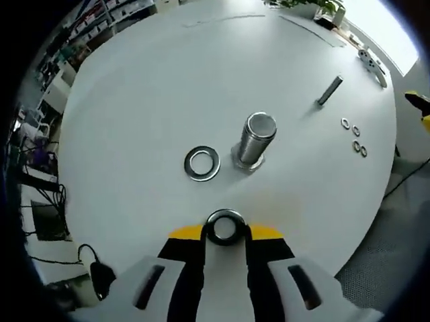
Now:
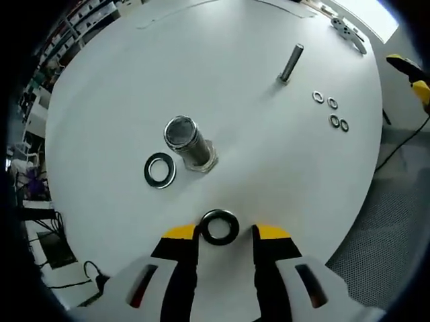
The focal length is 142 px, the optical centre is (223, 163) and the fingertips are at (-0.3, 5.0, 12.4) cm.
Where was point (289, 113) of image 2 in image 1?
[322, 134]
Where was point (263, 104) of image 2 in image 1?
[302, 122]
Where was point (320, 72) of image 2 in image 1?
[348, 102]
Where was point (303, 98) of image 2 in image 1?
[333, 122]
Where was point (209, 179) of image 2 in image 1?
[253, 180]
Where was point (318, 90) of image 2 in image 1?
[346, 118]
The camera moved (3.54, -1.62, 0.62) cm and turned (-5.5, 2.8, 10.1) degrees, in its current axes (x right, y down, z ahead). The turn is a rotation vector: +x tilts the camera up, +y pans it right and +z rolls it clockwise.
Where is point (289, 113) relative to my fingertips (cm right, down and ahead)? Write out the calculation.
Match in image 1: (322, 134)
Lens distortion: too large to triangulate
Estimated depth ≈ 14.2 cm
Right of the camera ≈ 7.5 cm
Down from the camera ≈ -5.6 cm
From the fingertips = (right, down, depth) − fingertips = (7.5, -5.6, 14.2) − (-0.3, 5.0, 12.4) = (7.8, -10.6, 1.8) cm
Is that point where the fingertips would close? no
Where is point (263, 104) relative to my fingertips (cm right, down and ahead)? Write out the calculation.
Match in image 1: (302, 122)
Lens distortion: too large to triangulate
Estimated depth ≈ 14.3 cm
Right of the camera ≈ 4.4 cm
Down from the camera ≈ -6.4 cm
From the fingertips = (right, down, depth) − fingertips = (4.4, -6.4, 14.3) − (-0.3, 5.0, 12.4) = (4.7, -11.4, 1.9) cm
Is that point where the fingertips would close? no
